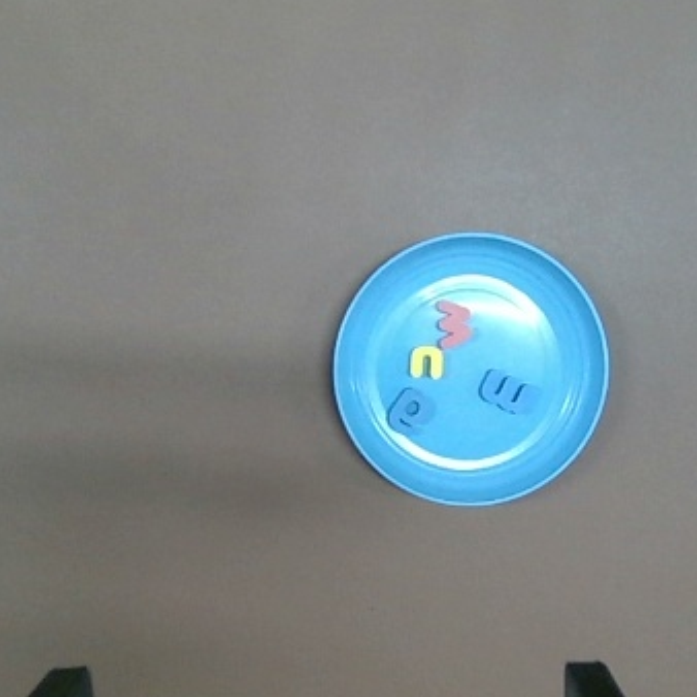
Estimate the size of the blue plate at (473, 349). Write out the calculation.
Physical span ≈ 19.6 cm
Edge pixels: (335, 369), (607, 369)
Span in the image = 607 − 335 = 272 px
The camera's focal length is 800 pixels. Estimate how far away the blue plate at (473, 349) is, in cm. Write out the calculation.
Depth = focal length × physical span / span in the image = 800 × 19.6 / 272 = 57.6 cm
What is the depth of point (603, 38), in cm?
56.4
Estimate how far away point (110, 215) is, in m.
0.58
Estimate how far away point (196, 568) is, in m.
0.62
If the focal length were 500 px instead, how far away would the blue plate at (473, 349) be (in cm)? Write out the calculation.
Depth = focal length × physical span / span in the image = 500 × 19.6 / 272 = 36.0 cm
